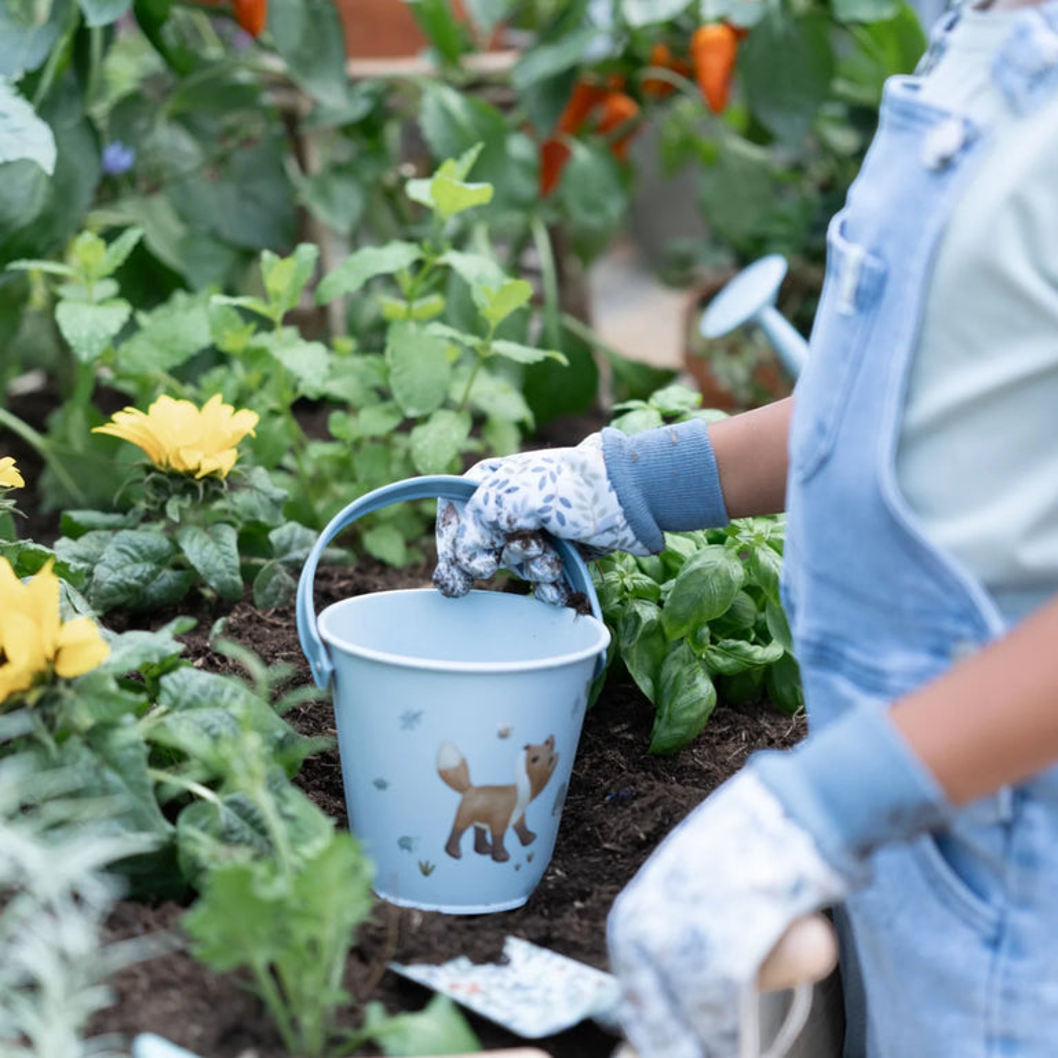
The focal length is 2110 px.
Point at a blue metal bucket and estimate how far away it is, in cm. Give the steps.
Location: (455, 723)
Edges: (418, 480), (480, 909)
Span in pixels = sqrt((480 - 418)**2 + (909 - 480)**2) = 433 px
Physical span ~ 20.1 cm
Distance = focal length * physical span / span in pixels = 2110 * 20.1 / 433 = 97.9 cm
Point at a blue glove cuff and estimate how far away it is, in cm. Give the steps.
Location: (854, 785)
Edges: (750, 761), (953, 810)
Span in pixels = sqrt((953 - 750)**2 + (810 - 761)**2) = 209 px
Physical span ~ 7.8 cm
Distance = focal length * physical span / span in pixels = 2110 * 7.8 / 209 = 78.7 cm
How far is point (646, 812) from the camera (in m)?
1.059
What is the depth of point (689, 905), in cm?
80.4
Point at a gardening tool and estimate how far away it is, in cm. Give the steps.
Location: (597, 993)
Edges: (398, 973), (832, 969)
Span in pixels = sqrt((832 - 398)**2 + (973 - 969)**2) = 434 px
Physical span ~ 18.3 cm
Distance = focal length * physical span / span in pixels = 2110 * 18.3 / 434 = 89.0 cm
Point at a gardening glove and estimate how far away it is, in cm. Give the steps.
Location: (577, 506)
Edges: (437, 550), (715, 464)
Span in pixels = sqrt((715 - 437)**2 + (550 - 464)**2) = 291 px
Physical span ~ 14.3 cm
Distance = focal length * physical span / span in pixels = 2110 * 14.3 / 291 = 103.7 cm
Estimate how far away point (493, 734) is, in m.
0.953
